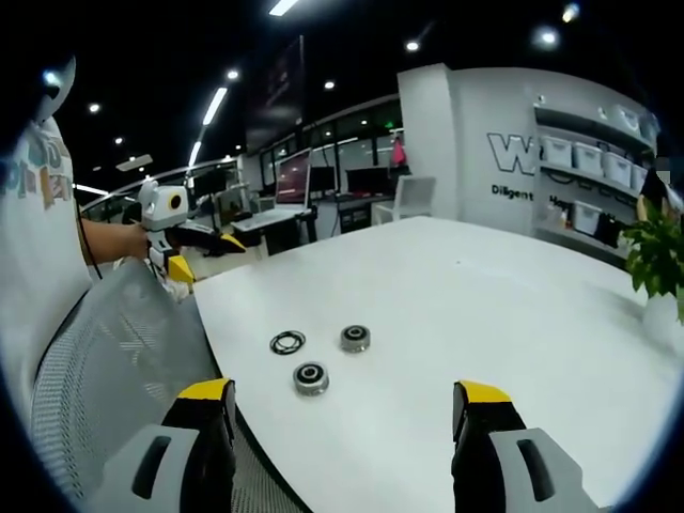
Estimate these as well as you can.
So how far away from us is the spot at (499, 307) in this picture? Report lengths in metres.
0.356 metres.
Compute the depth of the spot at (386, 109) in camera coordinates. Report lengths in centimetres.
291.2 centimetres.
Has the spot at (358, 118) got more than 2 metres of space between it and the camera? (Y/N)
Y.
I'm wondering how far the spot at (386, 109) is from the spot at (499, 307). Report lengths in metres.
3.717 metres.
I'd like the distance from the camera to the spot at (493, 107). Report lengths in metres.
1.568 metres.
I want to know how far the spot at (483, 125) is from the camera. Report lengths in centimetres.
175.3 centimetres.
